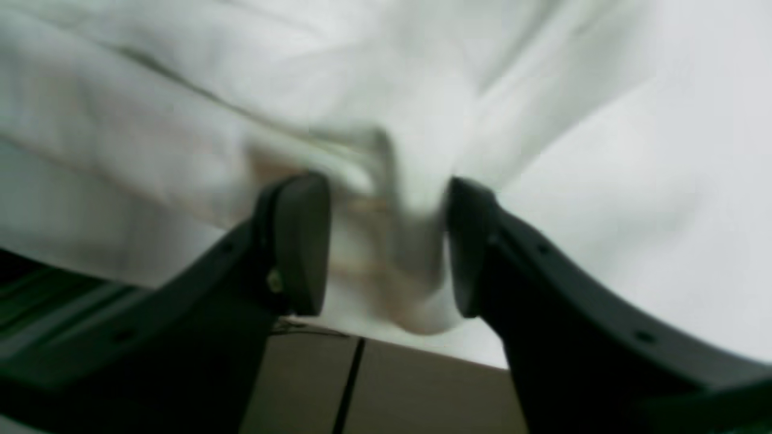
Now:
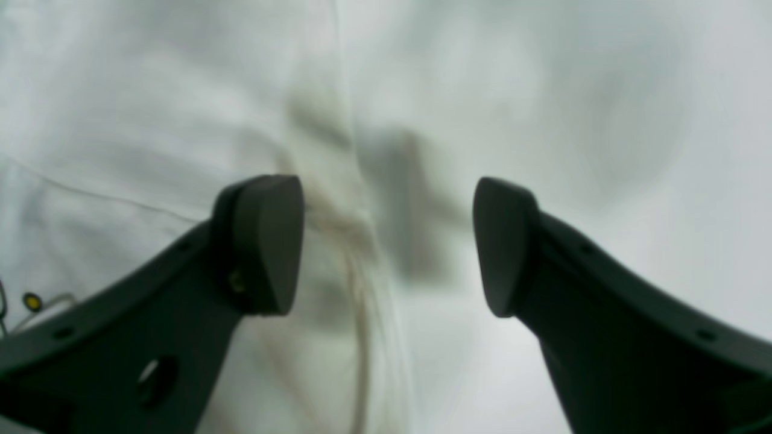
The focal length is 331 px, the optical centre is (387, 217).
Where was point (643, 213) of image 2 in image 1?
out of view
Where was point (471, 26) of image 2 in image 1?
out of view
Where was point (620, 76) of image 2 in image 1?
out of view
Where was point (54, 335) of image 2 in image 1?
on the gripper
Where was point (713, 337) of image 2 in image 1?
on the gripper
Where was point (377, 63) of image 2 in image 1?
out of view
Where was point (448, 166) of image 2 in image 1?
out of view
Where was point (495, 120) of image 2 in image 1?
out of view
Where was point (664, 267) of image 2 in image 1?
out of view
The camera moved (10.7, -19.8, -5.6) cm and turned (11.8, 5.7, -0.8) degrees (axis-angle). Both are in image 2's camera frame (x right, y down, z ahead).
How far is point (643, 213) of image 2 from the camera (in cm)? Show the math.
In image 1: out of view, so can't triangulate
Depth by eye ~ 16.9 cm
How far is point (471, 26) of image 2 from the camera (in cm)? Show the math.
In image 1: out of view, so can't triangulate
Depth by eye ~ 16.0 cm
